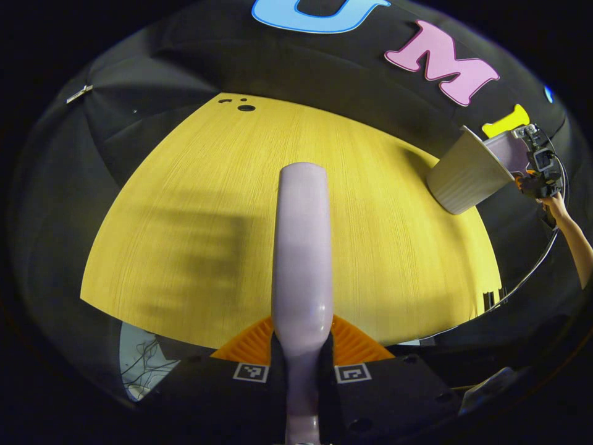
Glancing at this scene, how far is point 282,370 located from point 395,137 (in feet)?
2.701

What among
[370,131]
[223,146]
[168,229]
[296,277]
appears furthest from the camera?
[370,131]

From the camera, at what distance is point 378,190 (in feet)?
1.378

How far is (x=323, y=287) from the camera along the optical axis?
0.337ft

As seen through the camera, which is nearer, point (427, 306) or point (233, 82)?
point (427, 306)

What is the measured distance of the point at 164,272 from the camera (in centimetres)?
21.7

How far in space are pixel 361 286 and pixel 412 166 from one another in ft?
1.663

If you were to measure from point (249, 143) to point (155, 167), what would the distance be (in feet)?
0.681

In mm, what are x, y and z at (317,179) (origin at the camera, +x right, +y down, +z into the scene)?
(14, -33, 131)

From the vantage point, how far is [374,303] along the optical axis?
27.3 cm

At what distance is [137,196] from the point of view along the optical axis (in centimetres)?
25.6

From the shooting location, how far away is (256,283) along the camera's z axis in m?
0.247

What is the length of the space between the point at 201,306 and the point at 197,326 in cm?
3.0

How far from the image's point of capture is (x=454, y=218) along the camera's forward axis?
1.579 ft

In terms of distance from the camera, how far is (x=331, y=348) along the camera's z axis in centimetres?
8.4

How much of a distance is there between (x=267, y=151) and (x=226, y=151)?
0.086m

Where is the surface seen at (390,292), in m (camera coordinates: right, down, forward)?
(0.159, 0.134, 0.291)

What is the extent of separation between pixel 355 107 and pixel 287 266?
670 mm

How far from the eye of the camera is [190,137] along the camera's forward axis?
0.360 meters

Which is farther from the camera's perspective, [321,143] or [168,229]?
[321,143]

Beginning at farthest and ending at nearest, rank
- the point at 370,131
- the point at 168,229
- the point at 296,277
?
1. the point at 370,131
2. the point at 168,229
3. the point at 296,277

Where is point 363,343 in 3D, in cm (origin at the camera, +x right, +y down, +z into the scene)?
(3.7, 7.6, 8.5)

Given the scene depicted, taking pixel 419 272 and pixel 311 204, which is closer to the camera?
pixel 311 204
